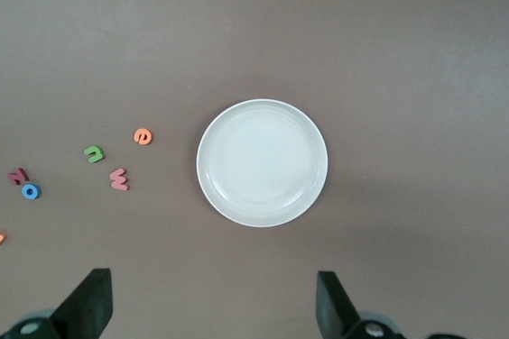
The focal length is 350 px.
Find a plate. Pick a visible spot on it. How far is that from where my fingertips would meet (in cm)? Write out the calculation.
Where the fingertips would meet: pixel (217, 279), depth ≈ 16.4 cm
Plate: pixel (261, 159), depth ≈ 54.7 cm
Ahead = object depth - fingertip depth = 54.7 - 16.4 = 38.3 cm
Right of the fingertips ≈ 4.3 cm
Down from the fingertips ≈ -4.9 cm
Total distance = sqrt(ahead^2 + right^2 + down^2) = sqrt(38.3^2 + 4.3^2 + (-4.9)^2) = 38.9 cm
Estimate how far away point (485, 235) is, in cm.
56.7
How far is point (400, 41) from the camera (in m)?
0.518
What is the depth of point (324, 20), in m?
0.515
